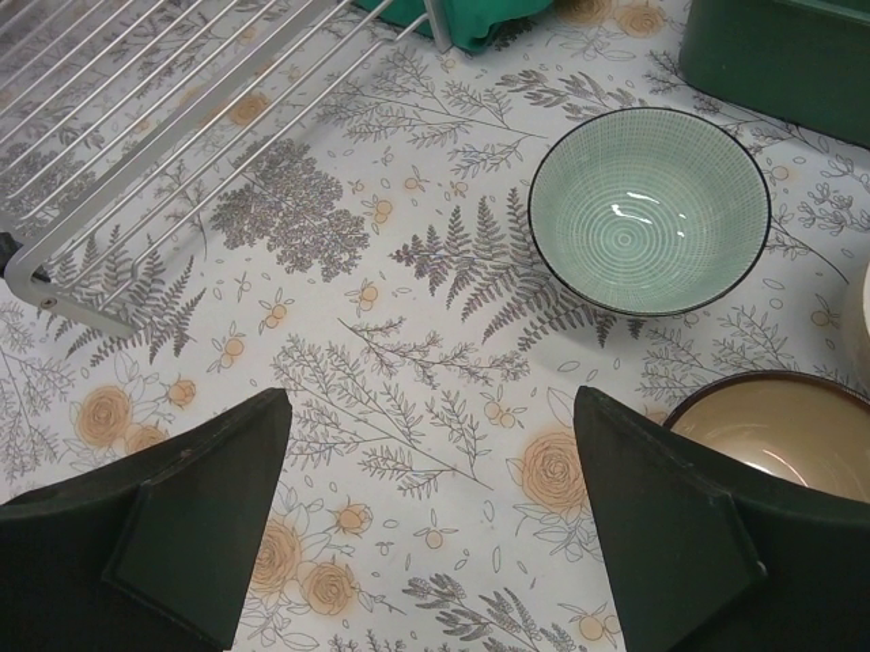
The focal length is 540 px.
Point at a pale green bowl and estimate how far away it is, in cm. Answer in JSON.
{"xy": [649, 209], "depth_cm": 29.8}
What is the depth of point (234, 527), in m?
0.109
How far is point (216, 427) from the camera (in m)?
0.110
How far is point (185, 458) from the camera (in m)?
0.092
